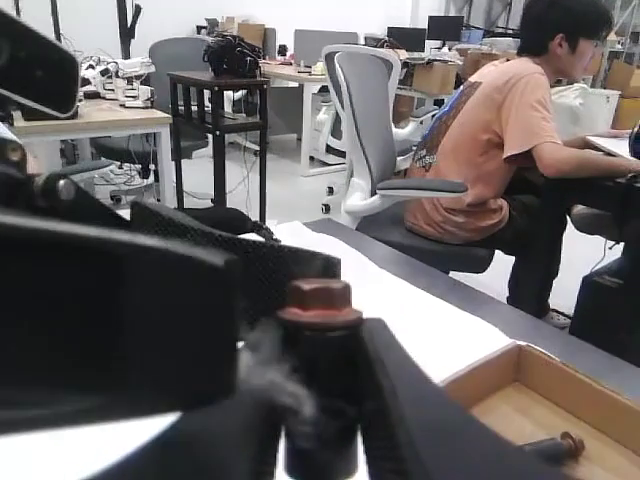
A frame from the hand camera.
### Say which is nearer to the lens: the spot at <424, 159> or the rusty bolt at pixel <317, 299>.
rusty bolt at pixel <317, 299>

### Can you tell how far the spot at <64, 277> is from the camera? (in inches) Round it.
3

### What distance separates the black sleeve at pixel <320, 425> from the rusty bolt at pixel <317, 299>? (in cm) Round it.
3

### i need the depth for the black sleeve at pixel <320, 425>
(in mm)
109

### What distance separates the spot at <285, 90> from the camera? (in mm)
4219

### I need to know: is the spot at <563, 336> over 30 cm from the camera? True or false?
true

